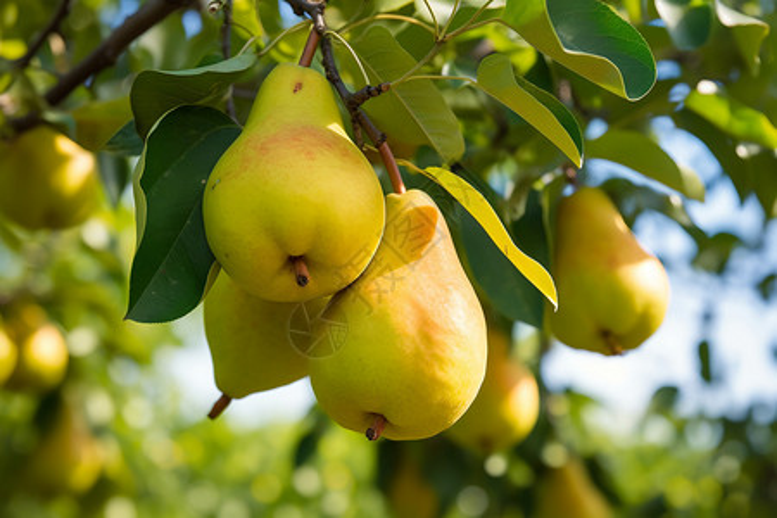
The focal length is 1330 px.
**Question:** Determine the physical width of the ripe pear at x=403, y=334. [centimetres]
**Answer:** 6.5 centimeters

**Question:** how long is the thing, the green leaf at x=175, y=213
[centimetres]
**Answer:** 8.9 centimeters

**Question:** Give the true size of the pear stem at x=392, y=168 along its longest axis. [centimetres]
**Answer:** 2.2 centimeters

